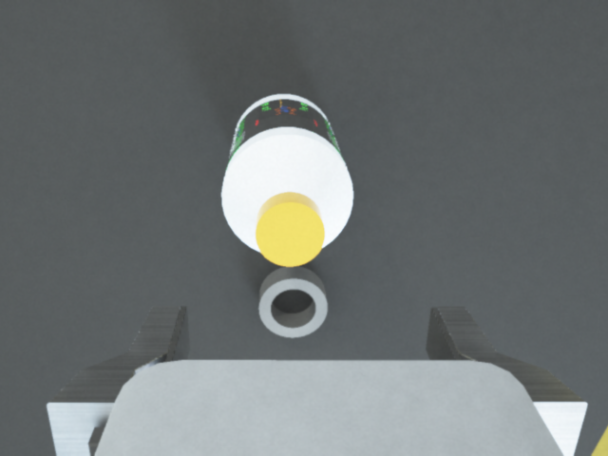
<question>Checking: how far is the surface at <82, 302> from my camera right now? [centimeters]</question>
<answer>about 41 centimeters</answer>
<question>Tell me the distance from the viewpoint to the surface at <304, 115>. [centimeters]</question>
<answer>about 32 centimeters</answer>
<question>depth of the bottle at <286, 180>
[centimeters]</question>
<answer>about 26 centimeters</answer>
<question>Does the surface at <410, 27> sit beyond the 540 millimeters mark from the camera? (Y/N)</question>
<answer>N</answer>
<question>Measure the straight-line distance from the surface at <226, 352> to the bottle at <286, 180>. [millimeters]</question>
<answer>about 222 millimeters</answer>
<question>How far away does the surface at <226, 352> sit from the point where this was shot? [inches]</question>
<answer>about 17 inches</answer>
